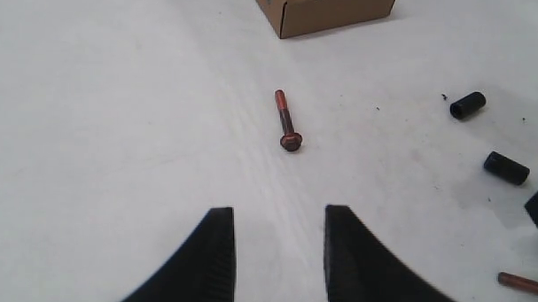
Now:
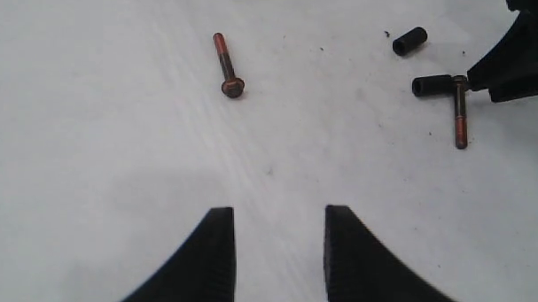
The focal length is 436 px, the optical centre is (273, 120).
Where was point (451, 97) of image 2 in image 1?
[510, 164]
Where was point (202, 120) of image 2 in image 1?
[261, 171]
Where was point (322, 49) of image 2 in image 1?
[378, 108]
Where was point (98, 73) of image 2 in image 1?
[170, 123]
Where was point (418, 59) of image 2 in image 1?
[476, 124]
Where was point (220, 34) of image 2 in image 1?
[281, 91]
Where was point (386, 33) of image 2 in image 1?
[444, 96]
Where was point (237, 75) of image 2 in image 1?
[295, 130]
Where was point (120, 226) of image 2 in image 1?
hidden
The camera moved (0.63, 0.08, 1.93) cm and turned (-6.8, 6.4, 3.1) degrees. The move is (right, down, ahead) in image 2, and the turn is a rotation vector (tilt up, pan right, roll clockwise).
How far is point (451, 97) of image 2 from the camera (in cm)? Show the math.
Match in image 1: (510, 164)
Lens distortion: small
Corrected for the turn = (510, 164) rotated by (6.8, -6.4, -3.1) degrees = (450, 100)
Shift in y = 100 - 97 = 3 px, too small to triangulate
Depth by eye ~ 41.6 cm
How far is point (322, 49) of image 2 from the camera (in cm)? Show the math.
Match in image 1: (378, 108)
Lens distortion: small
Corrected for the turn = (378, 108) rotated by (6.8, -6.4, -3.1) degrees = (326, 52)
Shift in x = 326 - 322 = 4 px, too small to triangulate
Depth by eye ~ 42.5 cm
